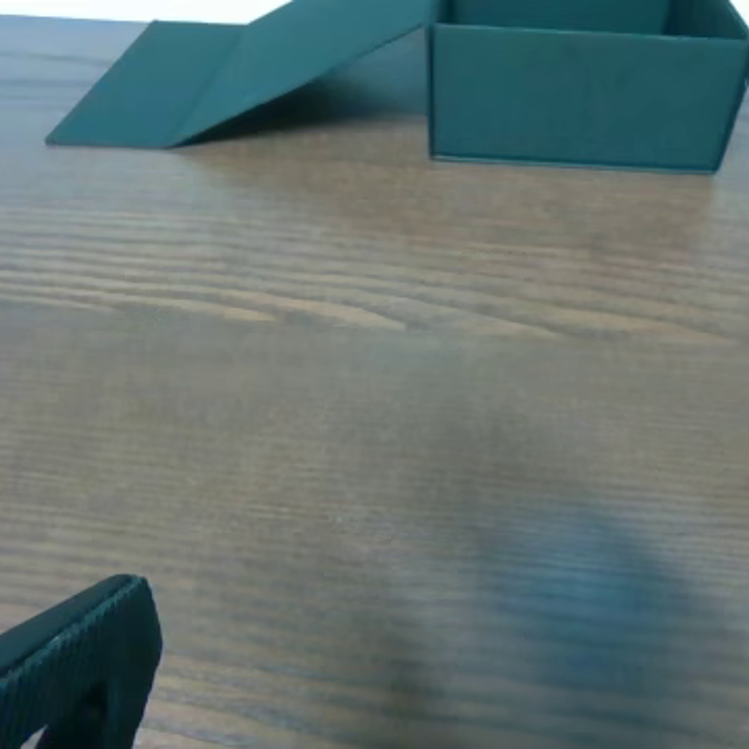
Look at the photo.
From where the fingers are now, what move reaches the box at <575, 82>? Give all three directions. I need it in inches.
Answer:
To land the fingertips on the box at <575, 82>, translate the gripper 2.5 in to the right, 2.1 in up and 13.8 in forward.
